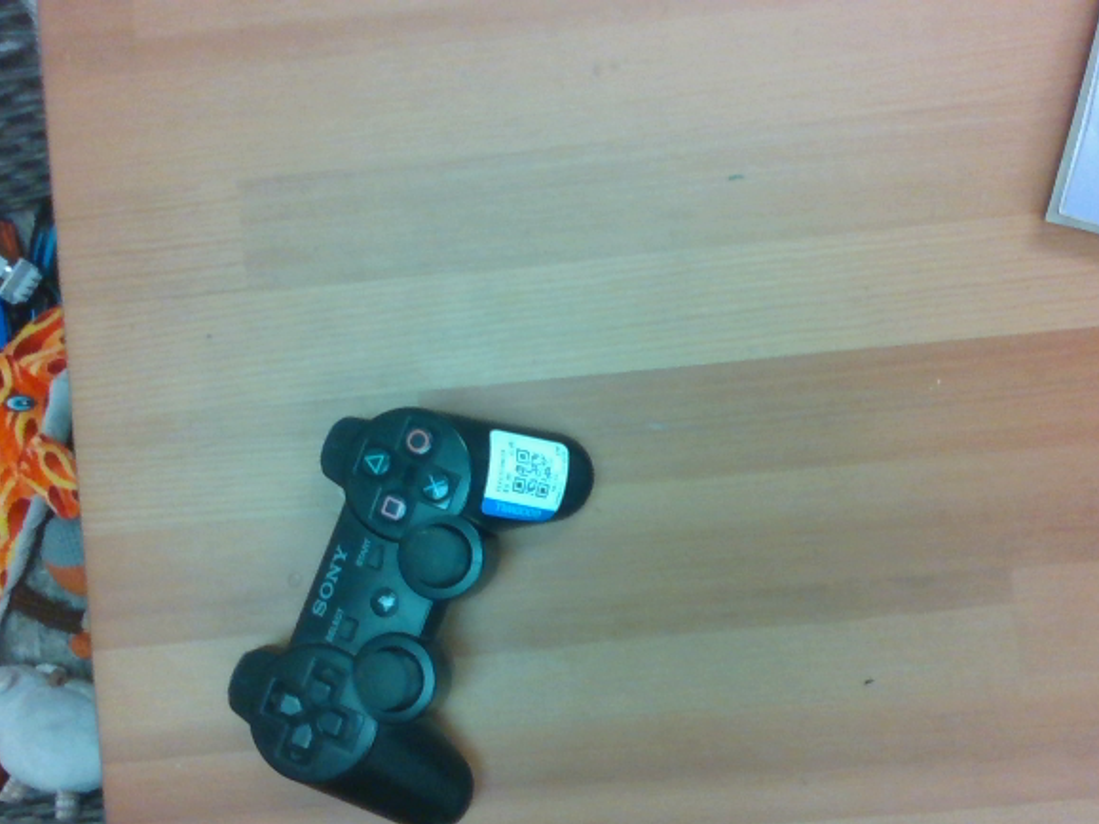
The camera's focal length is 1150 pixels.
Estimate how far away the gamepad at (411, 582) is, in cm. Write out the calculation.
Real span ≈ 13.9 cm
Edges: (330, 792), (474, 420)
Apparent span = √((474 - 330)² + (792 - 420)²) = 399 px
Depth = focal length × real span / apparent span = 1150 × 13.9 / 399 = 40.1 cm
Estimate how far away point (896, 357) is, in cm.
43.8
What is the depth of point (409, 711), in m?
0.40
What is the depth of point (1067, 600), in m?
0.43
